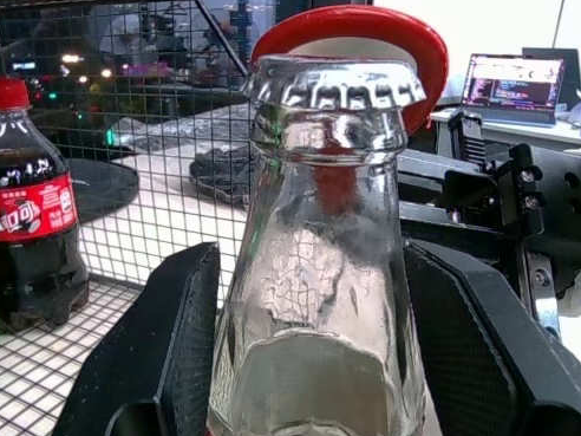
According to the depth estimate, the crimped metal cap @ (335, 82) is 8 cm from the camera.
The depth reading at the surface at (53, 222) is 28 cm.
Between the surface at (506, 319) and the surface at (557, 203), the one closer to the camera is the surface at (506, 319).
